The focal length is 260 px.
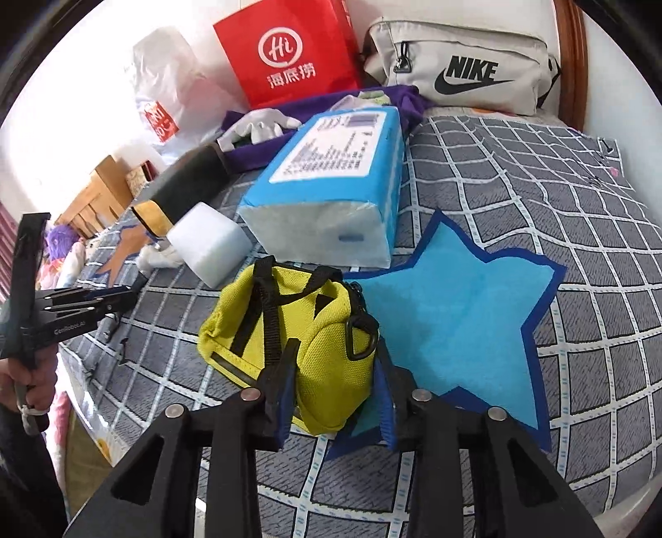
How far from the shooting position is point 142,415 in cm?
13.0

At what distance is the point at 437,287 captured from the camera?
138mm

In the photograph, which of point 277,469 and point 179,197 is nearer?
point 277,469

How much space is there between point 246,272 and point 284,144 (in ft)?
0.628

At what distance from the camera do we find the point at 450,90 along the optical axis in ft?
0.967

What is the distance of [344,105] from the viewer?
0.303 metres

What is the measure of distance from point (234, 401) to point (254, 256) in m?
0.141

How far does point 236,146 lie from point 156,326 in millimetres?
277

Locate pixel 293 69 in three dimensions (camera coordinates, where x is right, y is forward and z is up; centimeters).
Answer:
(-7.7, 33.6, 38.2)

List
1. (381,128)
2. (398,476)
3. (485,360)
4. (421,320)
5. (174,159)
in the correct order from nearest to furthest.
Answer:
(398,476)
(485,360)
(421,320)
(381,128)
(174,159)

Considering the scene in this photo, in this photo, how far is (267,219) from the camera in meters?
0.147

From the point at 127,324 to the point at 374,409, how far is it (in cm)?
24.5

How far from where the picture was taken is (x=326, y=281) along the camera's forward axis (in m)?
0.122

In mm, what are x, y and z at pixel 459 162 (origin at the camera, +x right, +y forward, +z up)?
(120, 210, 117)

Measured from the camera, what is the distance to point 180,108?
1.101 feet

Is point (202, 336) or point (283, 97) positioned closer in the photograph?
point (202, 336)

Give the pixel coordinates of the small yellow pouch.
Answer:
(298,331)

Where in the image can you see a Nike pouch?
[463,66]

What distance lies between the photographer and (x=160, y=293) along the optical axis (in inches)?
7.98
